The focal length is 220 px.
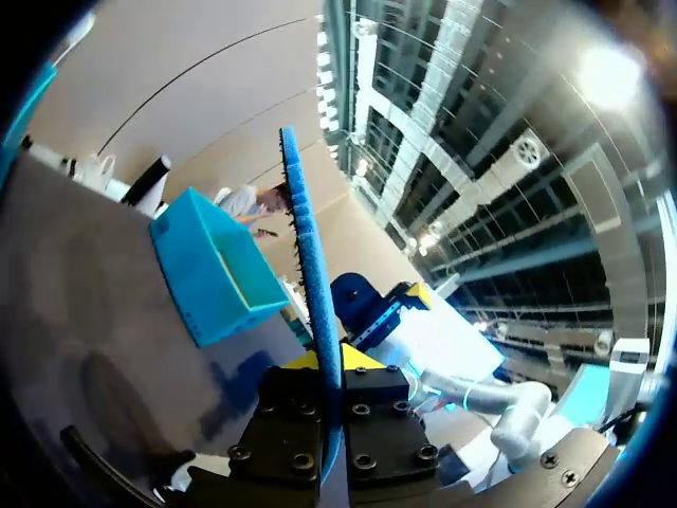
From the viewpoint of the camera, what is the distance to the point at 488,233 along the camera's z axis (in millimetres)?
4319

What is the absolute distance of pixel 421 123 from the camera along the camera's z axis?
140.54 inches

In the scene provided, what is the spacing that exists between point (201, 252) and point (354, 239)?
235.8 cm

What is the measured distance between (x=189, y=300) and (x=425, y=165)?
18.084 ft

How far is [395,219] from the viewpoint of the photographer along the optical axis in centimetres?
669.4

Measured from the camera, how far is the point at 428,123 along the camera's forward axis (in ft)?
11.20

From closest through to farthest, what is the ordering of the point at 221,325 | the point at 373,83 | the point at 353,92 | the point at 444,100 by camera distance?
the point at 221,325
the point at 444,100
the point at 373,83
the point at 353,92

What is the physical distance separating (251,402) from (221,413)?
105 millimetres

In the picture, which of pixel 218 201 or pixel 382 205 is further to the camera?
pixel 382 205

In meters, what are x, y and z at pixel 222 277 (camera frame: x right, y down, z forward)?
(-0.201, 0.033, 0.359)

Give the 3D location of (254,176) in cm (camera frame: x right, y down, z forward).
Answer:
(-90.0, -90.7, 222.1)

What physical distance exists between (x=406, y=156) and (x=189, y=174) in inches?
178.05

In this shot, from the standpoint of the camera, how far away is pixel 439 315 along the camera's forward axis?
1882mm

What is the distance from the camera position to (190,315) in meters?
0.35

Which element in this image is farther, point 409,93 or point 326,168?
point 409,93

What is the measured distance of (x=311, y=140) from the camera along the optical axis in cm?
222.4

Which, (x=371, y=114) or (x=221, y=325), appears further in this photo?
(x=371, y=114)

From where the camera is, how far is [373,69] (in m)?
3.54

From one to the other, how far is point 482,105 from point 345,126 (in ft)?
13.42

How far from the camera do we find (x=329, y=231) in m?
2.75

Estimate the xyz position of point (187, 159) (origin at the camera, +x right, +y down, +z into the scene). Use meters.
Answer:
(-1.259, -0.843, 1.448)

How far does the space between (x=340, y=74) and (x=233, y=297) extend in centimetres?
573.9

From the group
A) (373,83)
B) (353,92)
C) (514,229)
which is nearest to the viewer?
(514,229)
